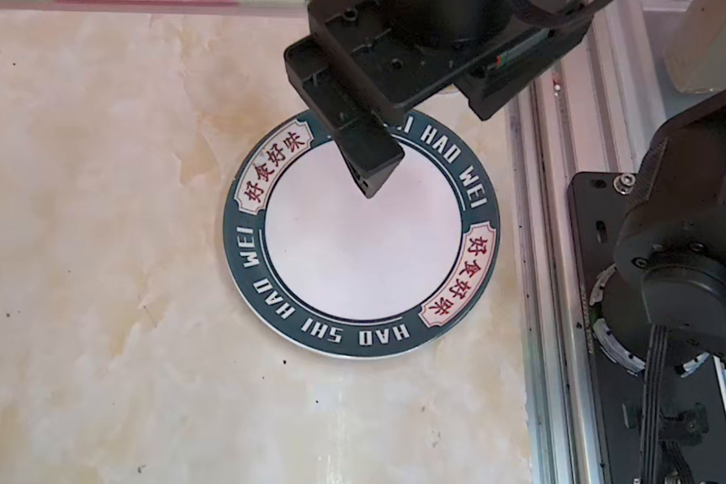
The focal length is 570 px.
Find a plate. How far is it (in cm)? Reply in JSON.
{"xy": [359, 275], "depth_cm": 36.6}
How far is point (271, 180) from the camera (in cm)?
39.4
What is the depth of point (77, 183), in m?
0.409
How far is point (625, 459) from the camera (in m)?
0.315
